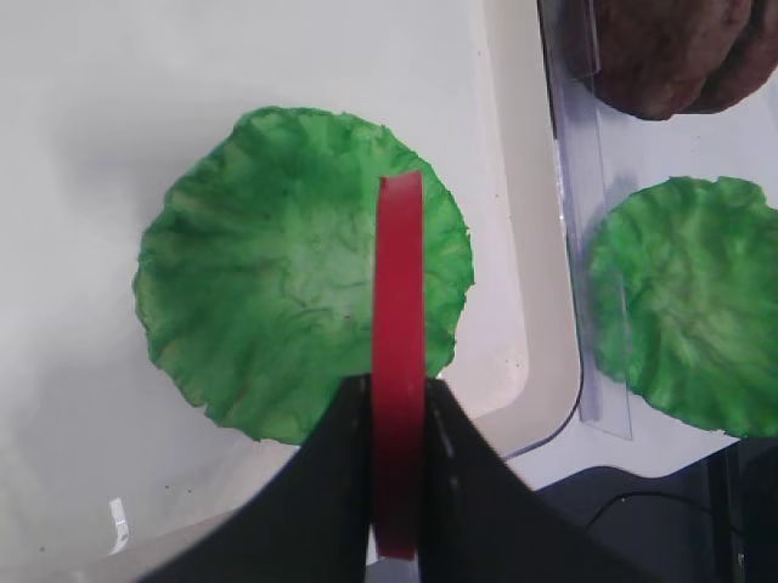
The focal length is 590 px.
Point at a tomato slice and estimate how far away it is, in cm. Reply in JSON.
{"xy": [400, 402], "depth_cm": 9.6}
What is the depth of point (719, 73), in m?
0.220
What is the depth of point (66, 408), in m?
0.195
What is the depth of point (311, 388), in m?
0.210
